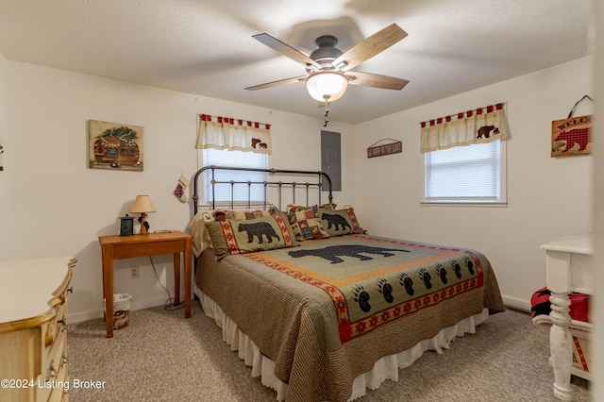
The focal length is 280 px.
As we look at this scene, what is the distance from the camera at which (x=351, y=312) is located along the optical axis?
4.99ft

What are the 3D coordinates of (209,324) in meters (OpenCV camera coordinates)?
(-0.85, 1.13, 2.55)

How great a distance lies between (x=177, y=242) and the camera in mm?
2609

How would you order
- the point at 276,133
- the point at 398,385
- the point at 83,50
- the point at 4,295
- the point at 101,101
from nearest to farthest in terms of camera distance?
the point at 4,295
the point at 398,385
the point at 83,50
the point at 101,101
the point at 276,133

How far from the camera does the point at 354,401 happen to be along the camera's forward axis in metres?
1.58

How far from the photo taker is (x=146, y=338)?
2.29 m

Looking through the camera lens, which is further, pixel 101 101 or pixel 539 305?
pixel 101 101

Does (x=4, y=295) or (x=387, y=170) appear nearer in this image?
(x=4, y=295)

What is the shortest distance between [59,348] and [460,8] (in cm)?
273

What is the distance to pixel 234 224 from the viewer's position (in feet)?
8.64

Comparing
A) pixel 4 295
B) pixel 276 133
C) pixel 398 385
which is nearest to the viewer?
pixel 4 295

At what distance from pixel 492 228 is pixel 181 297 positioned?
137 inches

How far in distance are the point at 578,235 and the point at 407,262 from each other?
1033mm

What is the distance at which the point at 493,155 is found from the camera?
3029 millimetres

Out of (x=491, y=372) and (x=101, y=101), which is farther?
(x=101, y=101)

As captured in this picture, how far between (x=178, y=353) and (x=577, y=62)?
4.06 metres

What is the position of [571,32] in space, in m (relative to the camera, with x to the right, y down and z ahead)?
(1.93, -1.21, 2.01)

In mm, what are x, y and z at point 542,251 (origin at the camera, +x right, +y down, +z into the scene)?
(2278, 479, 2650)

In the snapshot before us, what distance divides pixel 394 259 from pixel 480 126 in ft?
6.38

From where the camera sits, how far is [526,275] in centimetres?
277

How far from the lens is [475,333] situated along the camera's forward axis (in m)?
2.32

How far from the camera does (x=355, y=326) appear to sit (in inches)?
59.9

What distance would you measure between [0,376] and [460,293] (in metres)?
2.46
